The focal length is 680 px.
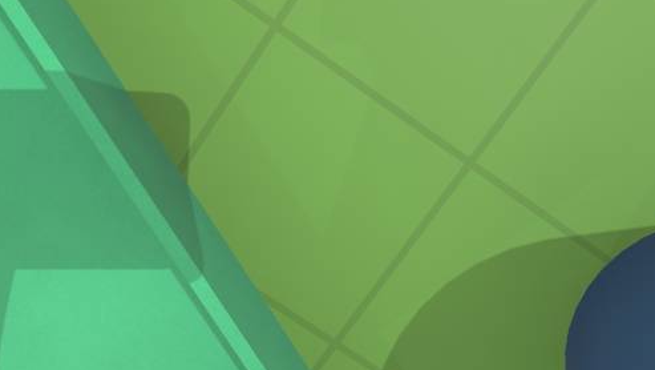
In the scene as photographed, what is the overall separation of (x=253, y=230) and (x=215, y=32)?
4.3 centimetres

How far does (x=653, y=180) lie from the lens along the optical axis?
0.150 m

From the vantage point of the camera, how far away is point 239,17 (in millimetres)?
142

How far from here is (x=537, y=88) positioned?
0.146 metres

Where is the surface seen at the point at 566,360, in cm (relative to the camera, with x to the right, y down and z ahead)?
(5.4, 4.0, 15.6)

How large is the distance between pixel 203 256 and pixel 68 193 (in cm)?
3.7

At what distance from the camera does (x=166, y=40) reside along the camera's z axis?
0.469 feet

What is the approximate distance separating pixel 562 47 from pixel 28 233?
12.1 centimetres

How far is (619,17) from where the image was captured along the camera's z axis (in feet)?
0.471

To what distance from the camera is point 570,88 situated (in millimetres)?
146

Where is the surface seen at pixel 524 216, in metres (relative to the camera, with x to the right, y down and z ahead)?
(0.043, 0.007, 0.151)

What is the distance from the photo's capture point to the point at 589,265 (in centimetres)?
15.4

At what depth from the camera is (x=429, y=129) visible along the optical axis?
14.7 centimetres

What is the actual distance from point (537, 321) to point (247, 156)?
0.075 meters

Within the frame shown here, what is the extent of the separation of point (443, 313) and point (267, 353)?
43mm

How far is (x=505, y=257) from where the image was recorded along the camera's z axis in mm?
153

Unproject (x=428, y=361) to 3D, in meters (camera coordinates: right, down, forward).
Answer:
(0.023, 0.041, 0.158)
